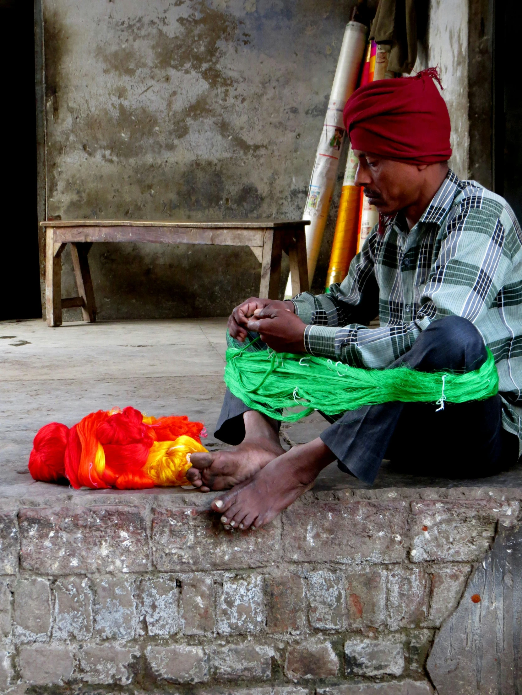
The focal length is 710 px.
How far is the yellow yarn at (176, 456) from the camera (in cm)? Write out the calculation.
Edges: (149, 451), (208, 452)
True size ≈ 14.8 cm
Size in the image = √((208 − 149)² + (452 − 451)²) = 59 px
Distance from the camera = focal length × true size / size in the image = 710 × 14.8 / 59 = 178.1 cm
